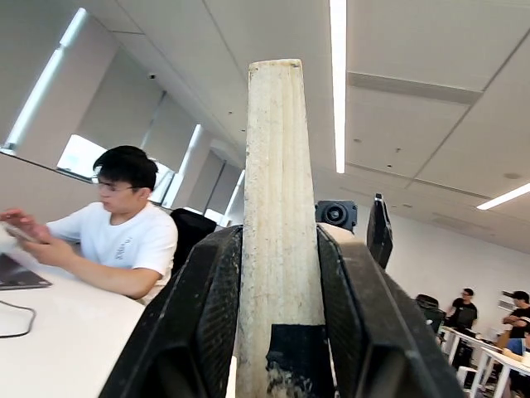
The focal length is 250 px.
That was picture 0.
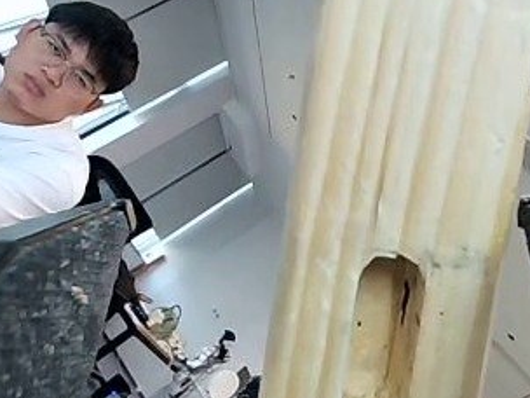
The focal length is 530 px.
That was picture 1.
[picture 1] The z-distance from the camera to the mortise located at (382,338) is 87 millimetres.
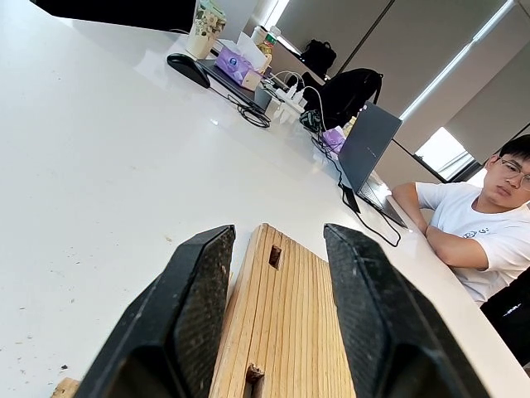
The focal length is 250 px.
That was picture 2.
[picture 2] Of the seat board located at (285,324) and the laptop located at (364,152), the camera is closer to the seat board.
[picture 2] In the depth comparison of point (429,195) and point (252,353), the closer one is point (252,353).
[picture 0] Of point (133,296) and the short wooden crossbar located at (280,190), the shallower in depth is the short wooden crossbar located at (280,190).
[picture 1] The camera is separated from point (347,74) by 80 millimetres.
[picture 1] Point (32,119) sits 1080 millimetres from the camera.
